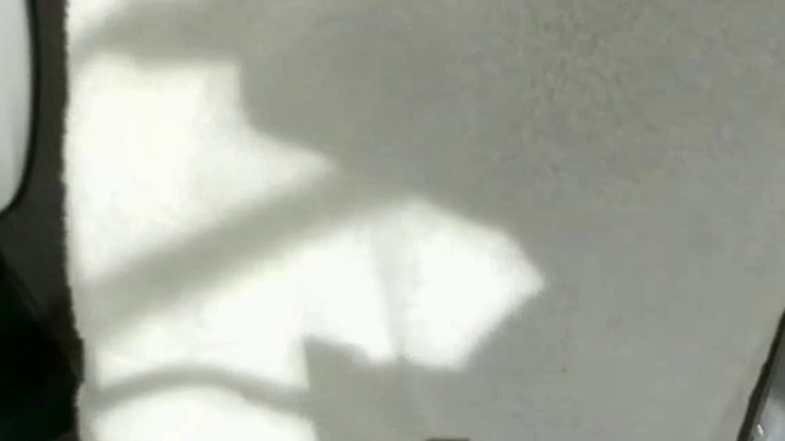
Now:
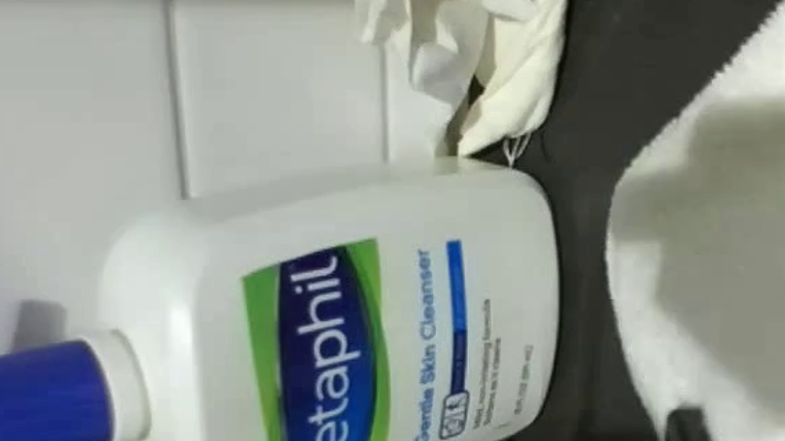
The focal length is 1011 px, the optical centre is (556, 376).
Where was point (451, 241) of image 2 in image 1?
out of view
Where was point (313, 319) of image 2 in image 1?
out of view
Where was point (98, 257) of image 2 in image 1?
out of view
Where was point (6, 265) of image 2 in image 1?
out of view
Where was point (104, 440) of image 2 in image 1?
out of view
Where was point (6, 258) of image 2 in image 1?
out of view
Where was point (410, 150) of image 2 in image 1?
out of view
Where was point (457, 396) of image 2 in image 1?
out of view
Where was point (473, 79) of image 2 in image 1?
out of view
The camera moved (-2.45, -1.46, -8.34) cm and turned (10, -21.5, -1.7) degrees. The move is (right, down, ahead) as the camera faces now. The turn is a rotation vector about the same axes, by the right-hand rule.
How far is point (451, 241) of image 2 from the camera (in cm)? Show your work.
Same point in image 1: out of view, so can't triangulate
Depth: about 31.9 cm
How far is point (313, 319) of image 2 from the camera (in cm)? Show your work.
Same point in image 1: out of view, so can't triangulate
Depth: about 29.0 cm
